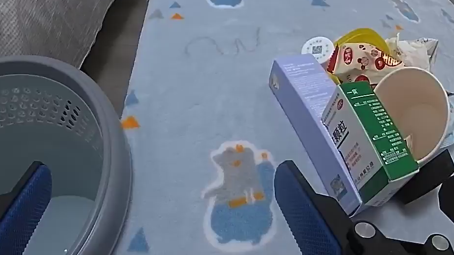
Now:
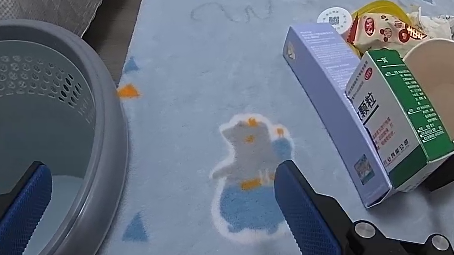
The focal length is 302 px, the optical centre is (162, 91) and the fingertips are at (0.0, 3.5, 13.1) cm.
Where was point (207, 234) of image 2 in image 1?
[199, 246]
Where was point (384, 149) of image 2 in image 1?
[354, 169]
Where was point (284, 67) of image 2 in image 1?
[268, 97]
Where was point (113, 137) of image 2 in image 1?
[118, 161]
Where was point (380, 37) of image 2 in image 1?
[358, 65]
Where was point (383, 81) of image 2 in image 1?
[352, 112]
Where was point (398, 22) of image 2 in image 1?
[374, 50]
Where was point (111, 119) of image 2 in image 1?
[116, 148]
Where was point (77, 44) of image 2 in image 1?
[82, 80]
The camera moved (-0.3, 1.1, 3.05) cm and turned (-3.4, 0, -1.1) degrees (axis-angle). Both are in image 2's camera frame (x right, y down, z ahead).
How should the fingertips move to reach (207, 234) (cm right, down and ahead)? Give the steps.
In image 1: (199, 246)
Lens distortion: significant, but it mostly cancels in the depth
With the camera's turn undone = (199, 246) rotated by (3.4, 0, 1.1) degrees = (195, 225)
Parallax in x = 195 - 207 = -12 px
Pixels from centre = 195 - 162 = 33 px
Depth = (focal length * move right - pixels from centre * move ahead) / parallax = (302 * (-0.3) - 33 * 3.05) / (-12) = (-90.6 - 100.65) / (-12) = -191.25 / (-12) = 15.9 cm
Right of the camera: about 2.6 cm
Down from the camera: about 8.2 cm
Offset = (right, down, depth) - fingertips = (2.6, 8.2, 15.9) - (0.0, 3.5, 13.1) = (2.6, 4.7, 2.8) cm
Would closing now pinch that exact spot? no
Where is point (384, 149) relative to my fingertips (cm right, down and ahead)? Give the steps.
In image 1: (354, 169)
Lens distortion: too large to triangulate
Estimated depth: about 13.9 cm
Right of the camera: about 12.9 cm
Down from the camera: about 3.4 cm
Offset = (right, down, depth) - fingertips = (12.9, 3.4, 13.9) - (0.0, 3.5, 13.1) = (12.9, -0.1, 0.8) cm
Would closing now pinch that exact spot? no
